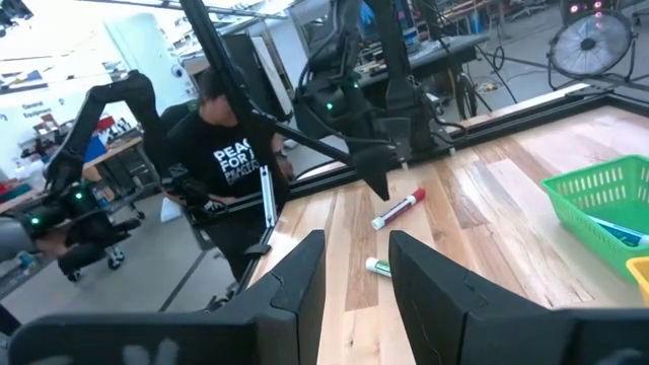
In three-dimensional space, how far apart are the spot at pixel [397, 94] and the person at [228, 161]? A rough figure will do.

roughly 49 centimeters

How far into the scene is the spot at pixel [64, 98], counting from the camera? A rough figure will do.

roughly 403 centimeters

depth check: the person at [228, 161] beyond the spot at pixel [622, 42]?

no

How far apart are the spot at pixel [64, 98] and the spot at pixel [25, 134] in real space, point to point? A rough figure will do.

roughly 59 centimeters

Measure how much further back the spot at pixel [205, 126] is relative to the spot at pixel [397, 94]. A rough figure will do.

roughly 21 centimeters

What's the length of the vector from the spot at pixel [205, 126] to the spot at pixel [361, 133]? A rough figure will do.

roughly 54 centimeters

nearer the camera? the spot at pixel [361, 133] or the spot at pixel [501, 88]

the spot at pixel [361, 133]

How far do you reckon the spot at pixel [501, 88] is from the spot at pixel [622, 42]? A rough figure will do.

roughly 94 centimeters

